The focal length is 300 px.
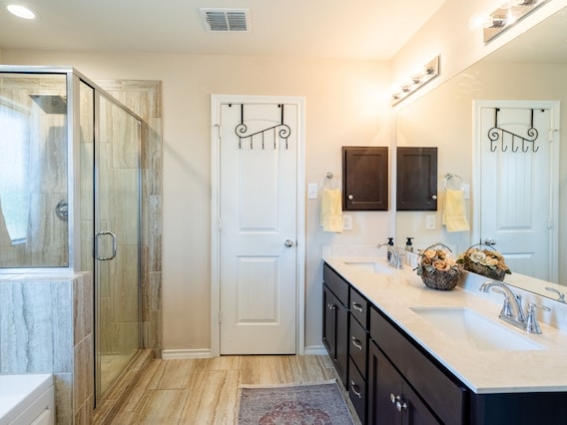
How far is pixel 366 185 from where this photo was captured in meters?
2.64

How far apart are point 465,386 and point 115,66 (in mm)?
3020

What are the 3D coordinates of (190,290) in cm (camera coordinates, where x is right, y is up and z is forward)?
(-80, -67, 255)

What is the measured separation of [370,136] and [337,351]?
1.77 metres

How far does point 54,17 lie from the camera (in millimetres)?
2001

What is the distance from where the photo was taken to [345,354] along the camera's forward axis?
2.00 metres

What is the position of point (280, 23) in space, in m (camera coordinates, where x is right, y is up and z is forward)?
(-0.03, 1.31, 2.10)

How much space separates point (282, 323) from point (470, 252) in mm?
1574

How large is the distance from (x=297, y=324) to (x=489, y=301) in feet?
4.97

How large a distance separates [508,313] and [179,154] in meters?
2.38

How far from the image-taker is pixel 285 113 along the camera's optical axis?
2577 mm

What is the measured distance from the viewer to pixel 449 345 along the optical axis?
1.07 metres

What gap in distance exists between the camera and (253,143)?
2560 millimetres

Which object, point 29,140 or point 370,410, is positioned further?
point 29,140

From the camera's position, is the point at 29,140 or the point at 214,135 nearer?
the point at 29,140

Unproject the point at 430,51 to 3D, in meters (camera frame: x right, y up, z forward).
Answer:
(0.99, 1.09, 2.09)

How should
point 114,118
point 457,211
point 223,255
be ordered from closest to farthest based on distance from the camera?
1. point 457,211
2. point 114,118
3. point 223,255

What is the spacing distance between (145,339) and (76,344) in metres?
1.06

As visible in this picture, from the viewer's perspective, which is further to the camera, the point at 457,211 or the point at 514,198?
the point at 457,211

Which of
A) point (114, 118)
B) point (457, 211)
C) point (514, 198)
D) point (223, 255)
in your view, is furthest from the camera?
point (223, 255)

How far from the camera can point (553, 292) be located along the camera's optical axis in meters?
1.28

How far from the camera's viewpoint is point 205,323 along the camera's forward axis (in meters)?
2.57

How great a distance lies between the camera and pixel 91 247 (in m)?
1.85
